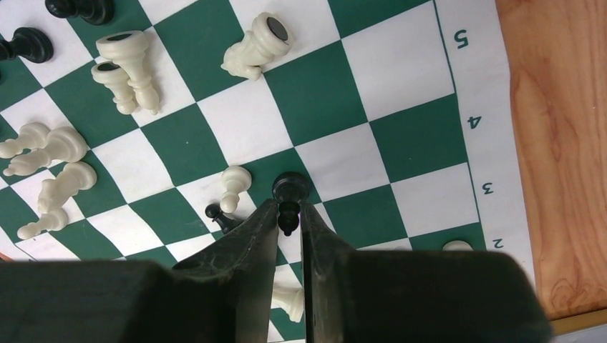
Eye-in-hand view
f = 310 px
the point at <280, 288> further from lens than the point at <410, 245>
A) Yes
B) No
A
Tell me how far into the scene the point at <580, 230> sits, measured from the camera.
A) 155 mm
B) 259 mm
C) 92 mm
A
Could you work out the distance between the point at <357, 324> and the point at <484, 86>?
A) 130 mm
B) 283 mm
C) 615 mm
A
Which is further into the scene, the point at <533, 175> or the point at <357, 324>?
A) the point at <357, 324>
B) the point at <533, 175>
B
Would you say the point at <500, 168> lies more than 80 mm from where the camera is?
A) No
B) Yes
B
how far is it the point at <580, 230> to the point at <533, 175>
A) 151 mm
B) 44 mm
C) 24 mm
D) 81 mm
B
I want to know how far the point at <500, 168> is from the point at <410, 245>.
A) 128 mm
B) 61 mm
B
